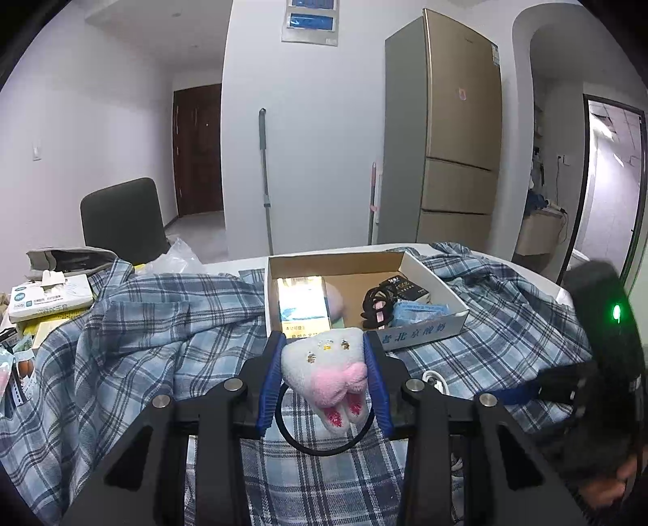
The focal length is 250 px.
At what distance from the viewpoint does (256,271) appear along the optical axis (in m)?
0.423

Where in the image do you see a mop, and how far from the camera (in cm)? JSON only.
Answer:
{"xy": [265, 182], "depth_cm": 130.1}

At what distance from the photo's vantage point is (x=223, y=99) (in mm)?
1033

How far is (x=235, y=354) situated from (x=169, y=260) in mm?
205

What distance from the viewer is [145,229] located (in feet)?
2.667

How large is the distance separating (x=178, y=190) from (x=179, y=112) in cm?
132.5

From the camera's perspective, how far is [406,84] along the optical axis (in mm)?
961

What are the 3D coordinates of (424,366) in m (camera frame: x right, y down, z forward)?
(0.112, 0.103, 0.247)

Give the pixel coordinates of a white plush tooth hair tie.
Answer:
[326, 366]

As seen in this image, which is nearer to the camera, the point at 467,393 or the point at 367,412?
the point at 367,412

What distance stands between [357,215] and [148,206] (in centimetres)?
117.9

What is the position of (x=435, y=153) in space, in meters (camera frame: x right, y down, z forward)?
(0.504, -0.542, 0.951)

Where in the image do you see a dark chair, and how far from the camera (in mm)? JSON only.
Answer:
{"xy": [122, 223], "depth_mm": 713}

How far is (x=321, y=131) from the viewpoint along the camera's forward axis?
125.1 cm

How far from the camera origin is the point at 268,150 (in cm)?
123.4

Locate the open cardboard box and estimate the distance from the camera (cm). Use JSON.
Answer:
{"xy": [425, 326], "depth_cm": 26.1}

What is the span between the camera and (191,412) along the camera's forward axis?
63 mm

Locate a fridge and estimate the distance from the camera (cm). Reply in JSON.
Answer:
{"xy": [458, 134], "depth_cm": 91.5}

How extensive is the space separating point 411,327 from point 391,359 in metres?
0.174

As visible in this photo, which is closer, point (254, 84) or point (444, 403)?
point (444, 403)

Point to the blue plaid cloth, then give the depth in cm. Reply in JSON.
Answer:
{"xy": [162, 344], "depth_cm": 23.3}

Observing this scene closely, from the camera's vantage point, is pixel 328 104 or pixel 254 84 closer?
pixel 254 84

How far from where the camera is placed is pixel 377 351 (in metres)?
0.101
